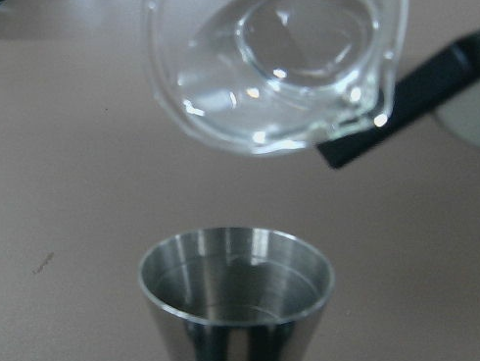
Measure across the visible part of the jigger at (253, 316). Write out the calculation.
Physical size ~ 3.8 cm
Endpoints: (153, 316), (320, 316)
Apparent size = 320 - 153 = 167 px
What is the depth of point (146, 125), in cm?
49.3
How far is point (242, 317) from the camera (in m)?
0.138
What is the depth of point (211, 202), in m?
0.393
